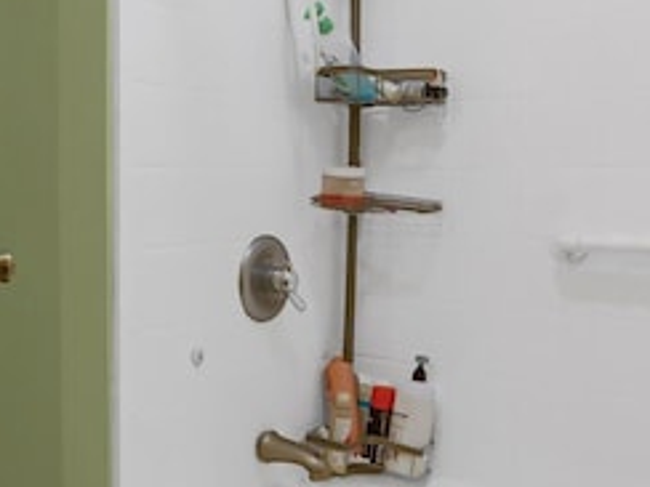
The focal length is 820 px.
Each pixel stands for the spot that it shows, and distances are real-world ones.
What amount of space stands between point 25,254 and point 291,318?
2.07ft

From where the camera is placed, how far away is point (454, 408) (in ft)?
6.70

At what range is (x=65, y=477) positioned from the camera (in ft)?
5.42

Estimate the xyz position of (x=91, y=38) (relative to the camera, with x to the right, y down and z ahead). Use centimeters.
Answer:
(-45, -40, 151)

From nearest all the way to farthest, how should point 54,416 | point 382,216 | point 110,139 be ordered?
point 110,139, point 54,416, point 382,216

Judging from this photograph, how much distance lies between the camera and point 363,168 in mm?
2073

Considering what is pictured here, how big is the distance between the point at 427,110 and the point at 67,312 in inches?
38.2

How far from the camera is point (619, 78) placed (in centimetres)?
183

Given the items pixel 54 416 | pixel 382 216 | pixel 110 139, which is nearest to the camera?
pixel 110 139

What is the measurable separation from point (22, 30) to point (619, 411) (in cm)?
148

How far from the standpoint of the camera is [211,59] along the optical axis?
5.48 ft

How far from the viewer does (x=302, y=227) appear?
1977 mm

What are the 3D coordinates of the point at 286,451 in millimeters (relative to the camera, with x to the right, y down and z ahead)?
(-95, 438, 1832)

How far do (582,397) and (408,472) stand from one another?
0.39 metres

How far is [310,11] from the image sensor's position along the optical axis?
71.4 inches

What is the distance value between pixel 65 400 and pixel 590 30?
4.35ft

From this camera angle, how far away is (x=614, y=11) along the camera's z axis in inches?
71.8

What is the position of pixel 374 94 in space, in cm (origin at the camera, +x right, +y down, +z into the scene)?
(10, -34, 194)

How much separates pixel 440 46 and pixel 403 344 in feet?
2.33

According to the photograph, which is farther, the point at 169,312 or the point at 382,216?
the point at 382,216

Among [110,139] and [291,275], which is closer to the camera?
[110,139]

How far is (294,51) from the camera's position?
6.22ft
